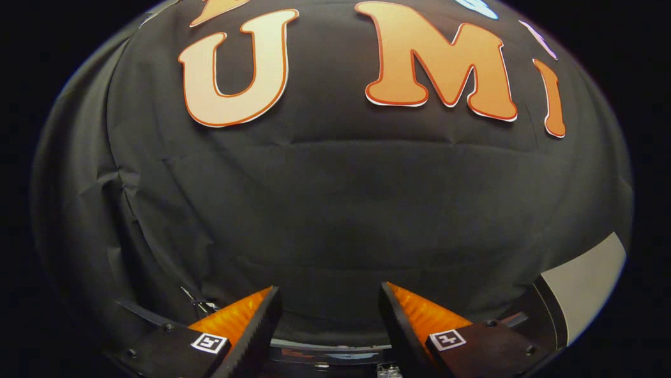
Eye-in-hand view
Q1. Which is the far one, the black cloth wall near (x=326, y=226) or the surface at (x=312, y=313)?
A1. The surface at (x=312, y=313) is the more distant one.

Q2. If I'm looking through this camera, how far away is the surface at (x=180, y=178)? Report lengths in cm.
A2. Around 47.1 cm.

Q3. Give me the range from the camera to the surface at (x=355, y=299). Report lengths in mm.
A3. I'd estimate 576 mm.

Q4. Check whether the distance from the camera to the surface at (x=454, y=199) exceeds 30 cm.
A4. Yep

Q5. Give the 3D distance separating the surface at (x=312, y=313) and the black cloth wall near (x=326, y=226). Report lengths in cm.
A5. It's about 47.5 cm.

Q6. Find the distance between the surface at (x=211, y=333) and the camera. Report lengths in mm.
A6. It's about 66 mm away.

